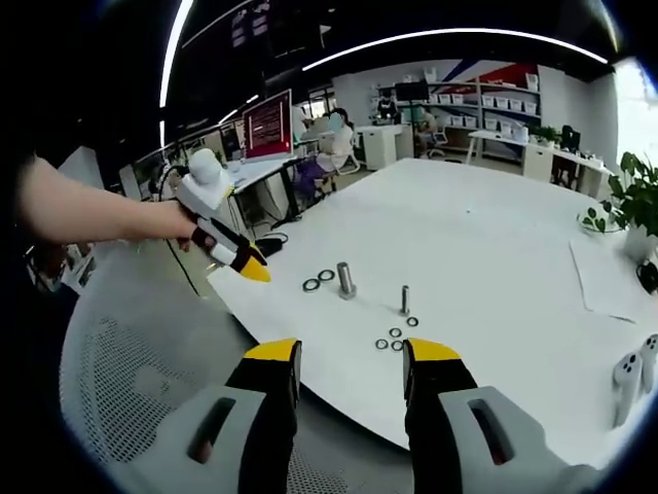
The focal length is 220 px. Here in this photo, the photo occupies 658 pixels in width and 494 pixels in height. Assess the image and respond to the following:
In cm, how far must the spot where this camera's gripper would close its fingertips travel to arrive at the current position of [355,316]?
22.1

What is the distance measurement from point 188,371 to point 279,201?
87.49 inches

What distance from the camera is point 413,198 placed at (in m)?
0.688

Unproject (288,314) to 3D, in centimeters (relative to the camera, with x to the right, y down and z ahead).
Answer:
(-9.8, 12.2, 36.2)

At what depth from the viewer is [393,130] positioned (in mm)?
3548

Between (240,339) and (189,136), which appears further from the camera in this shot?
(189,136)

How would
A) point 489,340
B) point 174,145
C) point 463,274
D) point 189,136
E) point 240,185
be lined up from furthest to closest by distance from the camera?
1. point 189,136
2. point 174,145
3. point 240,185
4. point 463,274
5. point 489,340

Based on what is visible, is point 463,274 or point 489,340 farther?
point 463,274

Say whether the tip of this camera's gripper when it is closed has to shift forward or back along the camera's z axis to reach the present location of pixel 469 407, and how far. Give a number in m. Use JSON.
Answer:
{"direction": "back", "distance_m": 0.080}

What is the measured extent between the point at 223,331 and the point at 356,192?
643 millimetres

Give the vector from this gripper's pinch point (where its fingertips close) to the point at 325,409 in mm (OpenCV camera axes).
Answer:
(-35, 154, 92)

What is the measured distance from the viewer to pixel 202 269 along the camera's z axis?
1.807 meters

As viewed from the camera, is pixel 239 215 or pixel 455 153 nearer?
pixel 239 215

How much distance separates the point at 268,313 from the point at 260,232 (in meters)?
2.082

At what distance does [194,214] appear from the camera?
233mm

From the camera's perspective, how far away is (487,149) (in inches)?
157.93

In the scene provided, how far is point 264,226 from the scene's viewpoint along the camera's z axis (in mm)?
2358

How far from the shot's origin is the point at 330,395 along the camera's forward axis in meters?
0.231

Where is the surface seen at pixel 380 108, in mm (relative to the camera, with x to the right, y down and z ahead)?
(838, -3110, 4196)

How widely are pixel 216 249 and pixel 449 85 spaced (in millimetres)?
6145

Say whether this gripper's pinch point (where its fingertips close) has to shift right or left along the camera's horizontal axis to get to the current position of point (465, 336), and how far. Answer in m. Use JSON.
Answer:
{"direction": "right", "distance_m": 0.167}

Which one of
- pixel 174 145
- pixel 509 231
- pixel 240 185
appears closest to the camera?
pixel 509 231

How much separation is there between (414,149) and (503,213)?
158.97 inches

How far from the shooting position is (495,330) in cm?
25.5

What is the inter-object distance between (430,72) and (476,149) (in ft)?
7.918

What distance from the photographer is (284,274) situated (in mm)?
461

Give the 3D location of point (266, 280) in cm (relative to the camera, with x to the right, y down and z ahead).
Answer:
(-11.4, 5.2, 30.3)
